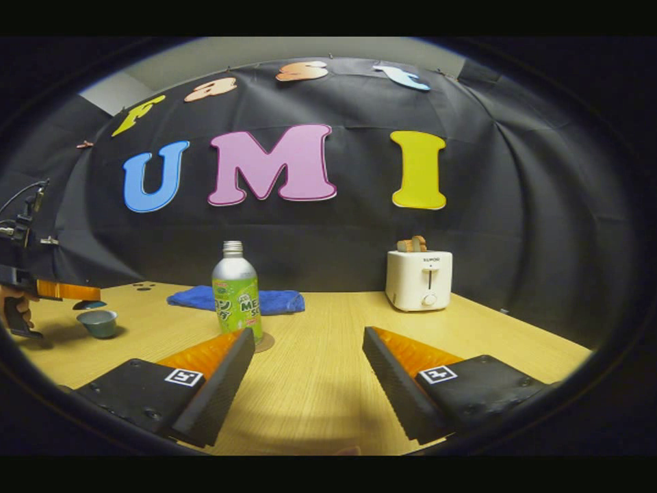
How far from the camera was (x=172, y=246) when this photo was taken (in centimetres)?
57.5

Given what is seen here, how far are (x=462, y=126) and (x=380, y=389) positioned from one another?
83.4 cm

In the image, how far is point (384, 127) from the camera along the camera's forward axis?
1.752ft

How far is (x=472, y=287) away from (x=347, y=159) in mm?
604

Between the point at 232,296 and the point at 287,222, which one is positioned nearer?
the point at 232,296

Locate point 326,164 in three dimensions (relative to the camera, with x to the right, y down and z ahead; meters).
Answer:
(-0.002, -0.251, 0.551)

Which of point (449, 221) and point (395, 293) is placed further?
point (449, 221)

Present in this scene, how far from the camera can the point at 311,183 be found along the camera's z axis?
558mm

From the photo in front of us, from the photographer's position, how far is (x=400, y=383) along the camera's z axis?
0.254 ft

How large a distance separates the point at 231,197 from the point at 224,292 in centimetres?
39.3

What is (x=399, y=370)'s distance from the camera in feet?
0.28

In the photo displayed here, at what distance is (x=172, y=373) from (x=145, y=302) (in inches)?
21.82

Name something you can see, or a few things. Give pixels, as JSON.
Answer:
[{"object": "water bottle", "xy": [237, 290]}, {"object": "teacup", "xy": [97, 323]}]

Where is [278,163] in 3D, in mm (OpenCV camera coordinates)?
(-132, -257, 544)

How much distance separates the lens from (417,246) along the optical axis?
50.8cm

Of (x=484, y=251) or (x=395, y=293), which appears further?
(x=484, y=251)

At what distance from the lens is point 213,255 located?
590mm

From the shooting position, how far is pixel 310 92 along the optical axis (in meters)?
0.52
